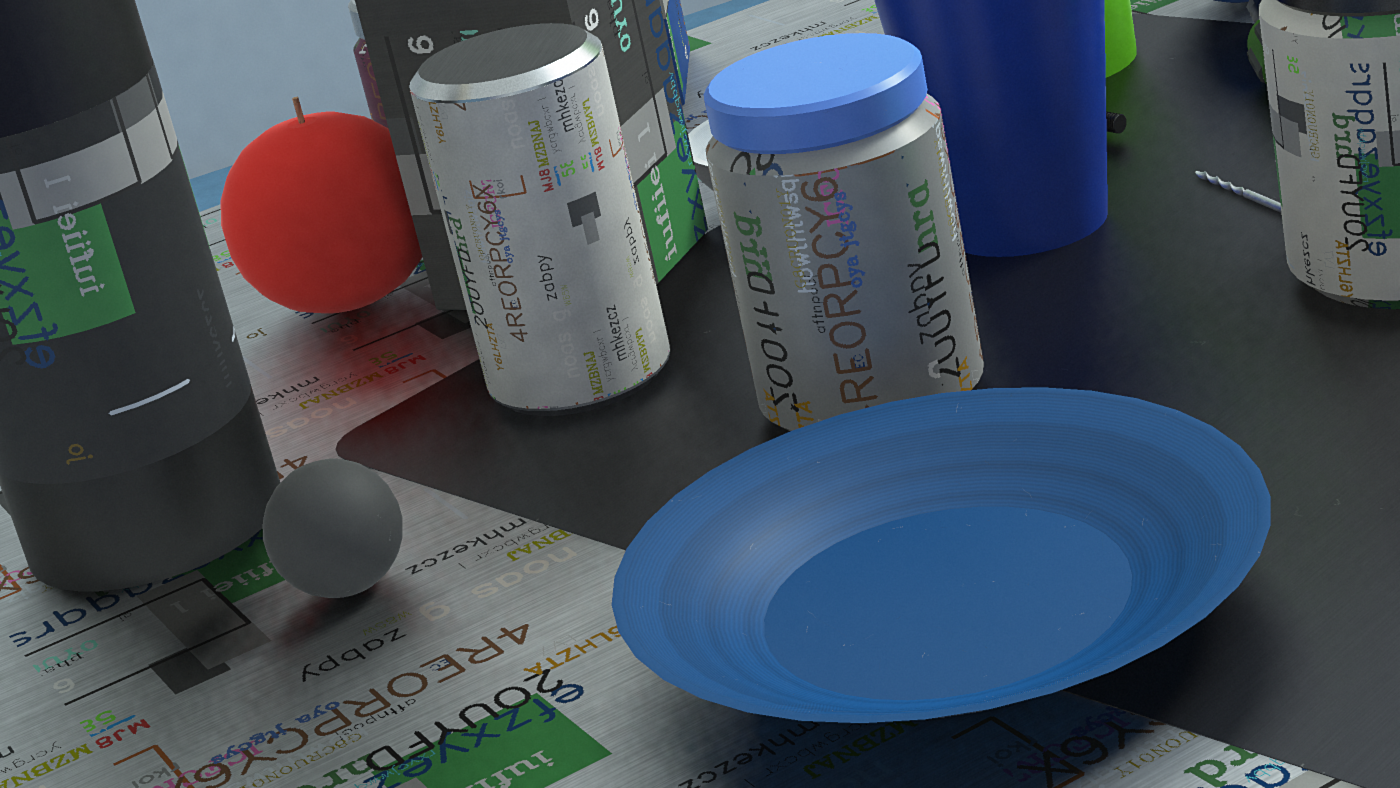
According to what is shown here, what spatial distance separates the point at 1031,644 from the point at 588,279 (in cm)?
24.3

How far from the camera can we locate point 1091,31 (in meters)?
0.902

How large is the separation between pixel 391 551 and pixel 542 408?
113mm

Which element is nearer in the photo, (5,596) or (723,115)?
(723,115)

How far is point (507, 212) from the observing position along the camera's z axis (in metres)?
0.849

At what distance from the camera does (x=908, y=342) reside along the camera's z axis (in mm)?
802

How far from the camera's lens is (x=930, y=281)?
800 mm

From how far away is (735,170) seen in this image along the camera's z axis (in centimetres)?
78.9

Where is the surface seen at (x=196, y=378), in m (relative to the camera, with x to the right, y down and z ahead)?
(-0.161, -0.005, 0.821)

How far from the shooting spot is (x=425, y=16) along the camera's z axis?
36.82 inches

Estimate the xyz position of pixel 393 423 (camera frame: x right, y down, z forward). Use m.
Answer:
(-0.108, 0.010, 0.907)

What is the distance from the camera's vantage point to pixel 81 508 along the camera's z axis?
32.29 inches

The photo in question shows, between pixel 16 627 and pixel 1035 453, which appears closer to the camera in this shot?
pixel 1035 453

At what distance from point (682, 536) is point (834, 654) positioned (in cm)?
7.0

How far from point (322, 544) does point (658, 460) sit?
123 millimetres

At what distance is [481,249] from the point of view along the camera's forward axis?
2.823 ft

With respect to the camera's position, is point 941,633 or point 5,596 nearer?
point 941,633
